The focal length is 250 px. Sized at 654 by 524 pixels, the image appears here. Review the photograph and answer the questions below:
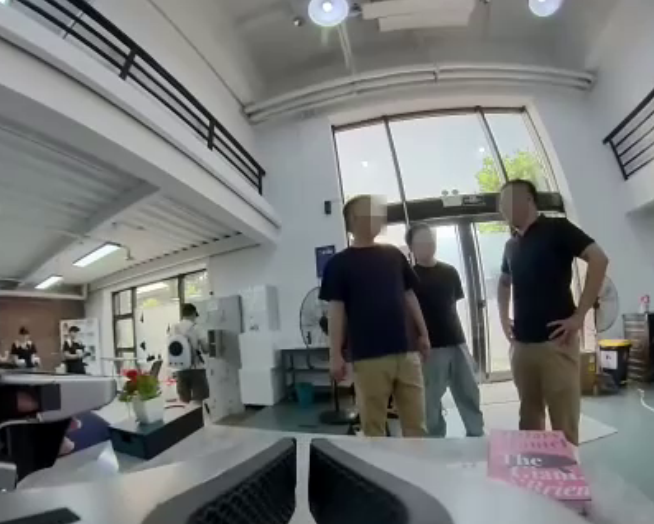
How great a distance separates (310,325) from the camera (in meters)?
3.281

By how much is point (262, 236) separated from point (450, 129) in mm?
3534

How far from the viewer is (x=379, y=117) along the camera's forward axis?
13.723 feet

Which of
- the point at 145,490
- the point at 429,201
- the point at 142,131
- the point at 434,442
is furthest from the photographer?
the point at 429,201

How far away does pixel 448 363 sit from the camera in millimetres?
1571

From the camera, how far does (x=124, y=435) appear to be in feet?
1.284

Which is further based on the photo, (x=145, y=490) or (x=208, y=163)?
(x=208, y=163)

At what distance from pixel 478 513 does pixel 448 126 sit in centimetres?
493.6

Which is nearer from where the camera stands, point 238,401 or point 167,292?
point 238,401

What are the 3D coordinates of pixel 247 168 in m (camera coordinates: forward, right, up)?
(3.612, -1.143, 1.420)

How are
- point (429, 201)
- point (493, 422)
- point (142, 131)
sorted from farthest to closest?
point (429, 201)
point (493, 422)
point (142, 131)

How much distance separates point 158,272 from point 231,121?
9.963 feet

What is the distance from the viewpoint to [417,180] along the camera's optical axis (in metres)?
3.805

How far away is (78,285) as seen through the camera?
4357mm

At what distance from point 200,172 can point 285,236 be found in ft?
5.592

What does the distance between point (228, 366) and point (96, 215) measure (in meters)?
2.576

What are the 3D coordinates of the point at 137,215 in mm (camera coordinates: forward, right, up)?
(2567, -2242, 667)

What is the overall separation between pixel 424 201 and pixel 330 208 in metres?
1.394

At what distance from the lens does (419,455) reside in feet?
1.344

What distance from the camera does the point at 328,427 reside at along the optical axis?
2003 mm

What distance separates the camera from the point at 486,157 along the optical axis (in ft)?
12.141

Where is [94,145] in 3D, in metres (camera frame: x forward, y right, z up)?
(1.280, -1.537, 0.895)
